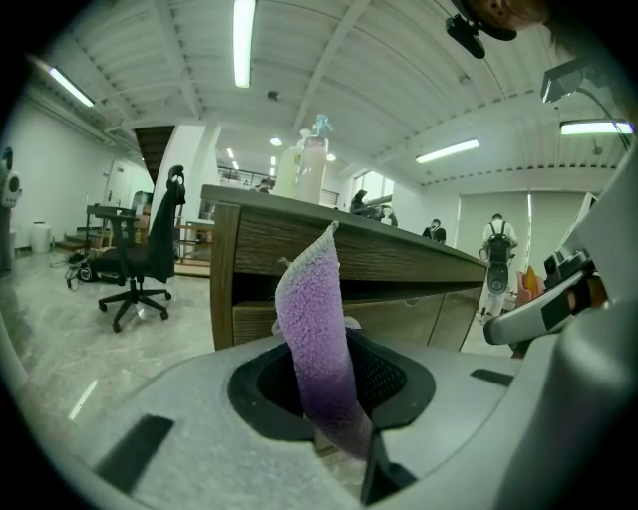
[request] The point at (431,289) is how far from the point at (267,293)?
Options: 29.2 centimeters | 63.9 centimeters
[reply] 29.2 centimeters
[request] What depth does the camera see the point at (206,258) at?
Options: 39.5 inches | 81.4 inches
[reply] 81.4 inches
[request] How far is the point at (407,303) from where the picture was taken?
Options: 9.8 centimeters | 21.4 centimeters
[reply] 21.4 centimeters
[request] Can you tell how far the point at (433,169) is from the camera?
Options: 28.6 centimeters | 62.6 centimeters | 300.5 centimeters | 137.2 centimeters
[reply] 300.5 centimeters
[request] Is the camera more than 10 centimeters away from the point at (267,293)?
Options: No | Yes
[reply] Yes
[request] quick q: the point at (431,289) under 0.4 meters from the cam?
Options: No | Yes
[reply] Yes
